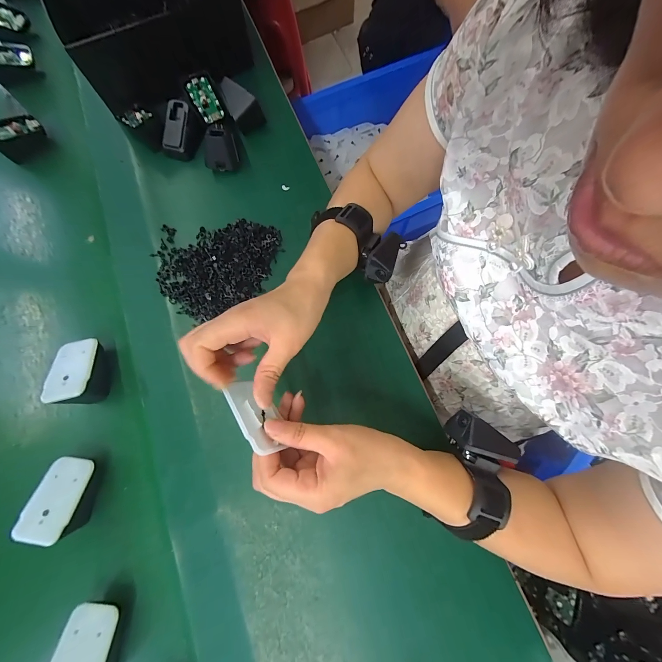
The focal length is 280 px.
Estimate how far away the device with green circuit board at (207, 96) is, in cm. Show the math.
Edges: (194, 75), (216, 123)
Real span ≈ 7.6 cm
Span in the image = sqrt((216 - 194)^2 + (123 - 75)^2) = 53 px
Distance = focal length * real span / span in the image = 280 * 7.6 / 53 = 40.2 cm
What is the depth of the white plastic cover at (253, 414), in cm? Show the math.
Edges: (240, 381), (274, 453)
Real span ≈ 6.4 cm
Span in the image = sqrt((274 - 240)^2 + (453 - 381)^2) = 80 px
Distance = focal length * real span / span in the image = 280 * 6.4 / 80 = 22.4 cm
